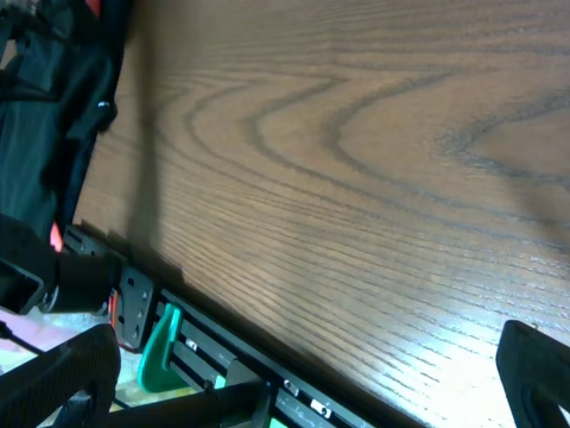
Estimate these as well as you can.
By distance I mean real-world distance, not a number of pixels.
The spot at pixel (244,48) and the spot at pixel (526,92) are 267 millimetres apart.
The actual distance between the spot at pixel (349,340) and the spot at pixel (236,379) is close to 89 millimetres.
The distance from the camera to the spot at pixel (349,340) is 245 millimetres.
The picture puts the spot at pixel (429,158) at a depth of 227 millimetres.
